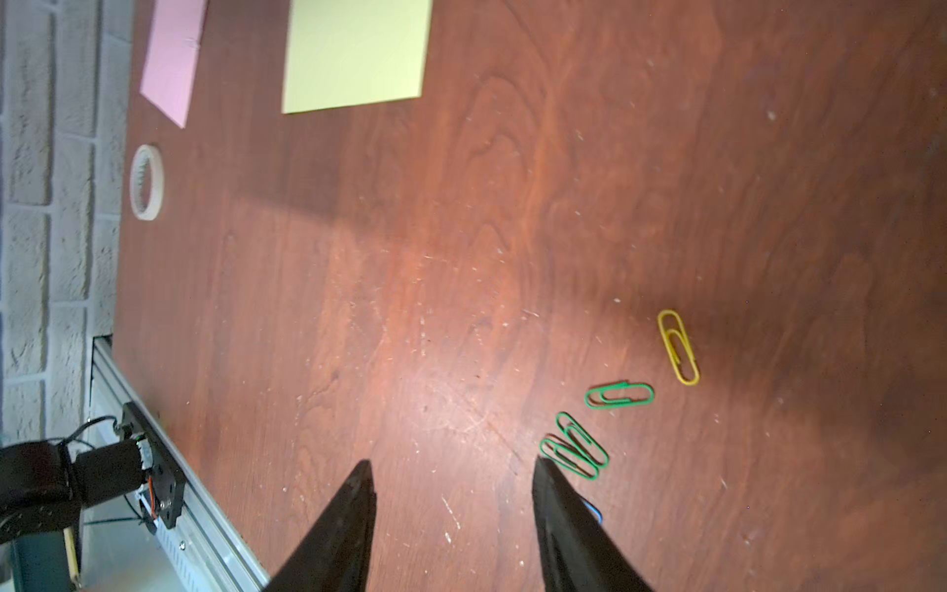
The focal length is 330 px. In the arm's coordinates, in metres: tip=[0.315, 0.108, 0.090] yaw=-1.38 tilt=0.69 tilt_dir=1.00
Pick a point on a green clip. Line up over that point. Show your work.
Green clip: pixel (600, 401)
Going straight down, the gripper lands at: (543, 398)
Gap right in the image ≈ 0.026 m
Gap up in the image ≈ 0.003 m
Image right, in the arm's axes = (cos(yaw), sin(yaw)) = (cos(-1.38), sin(-1.38)) = (0.190, -0.982)
Image up, in the arm's axes = (-sin(yaw), cos(yaw)) = (0.982, 0.190)
Move = gap right × image right + gap up × image up = 0.026 × (0.190, -0.982) + 0.003 × (0.982, 0.190) = (0.008, -0.025) m
New position = tip + move = (0.315, 0.108) + (0.008, -0.025) = (0.323, 0.083) m
Distance to move = √(0.008² + (-0.025)²) = 0.026 m
Lined up already (within 0.02 m)? 0.026 ≥ 0.02, so no
